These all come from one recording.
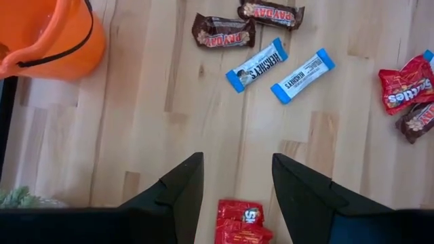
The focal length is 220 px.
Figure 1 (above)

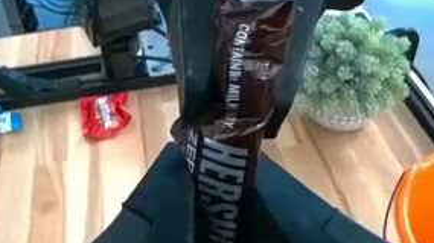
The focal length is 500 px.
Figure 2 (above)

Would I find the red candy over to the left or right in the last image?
left
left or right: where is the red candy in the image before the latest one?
right
